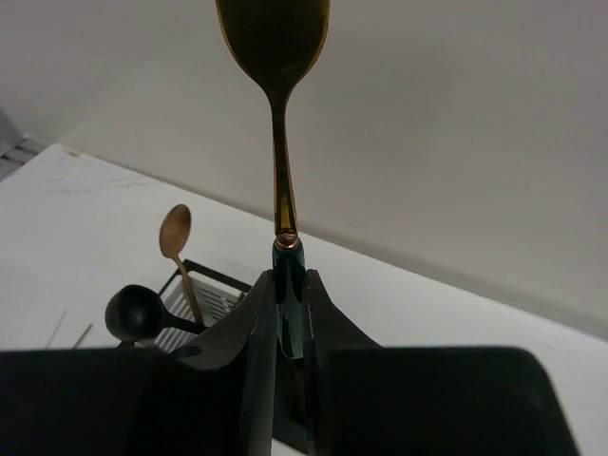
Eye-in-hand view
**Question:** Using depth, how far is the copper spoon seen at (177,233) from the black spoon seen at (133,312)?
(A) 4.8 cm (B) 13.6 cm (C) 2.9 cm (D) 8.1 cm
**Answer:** D

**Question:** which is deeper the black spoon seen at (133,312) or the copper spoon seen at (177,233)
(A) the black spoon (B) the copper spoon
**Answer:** B

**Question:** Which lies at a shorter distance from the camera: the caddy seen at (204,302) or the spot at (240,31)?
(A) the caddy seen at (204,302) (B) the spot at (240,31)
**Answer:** B

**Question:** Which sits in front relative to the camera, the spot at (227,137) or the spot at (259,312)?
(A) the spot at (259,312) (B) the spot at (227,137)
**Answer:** A

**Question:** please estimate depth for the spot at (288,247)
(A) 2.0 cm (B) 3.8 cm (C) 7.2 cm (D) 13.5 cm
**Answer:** D

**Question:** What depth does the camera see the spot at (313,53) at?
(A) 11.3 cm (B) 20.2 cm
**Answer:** A

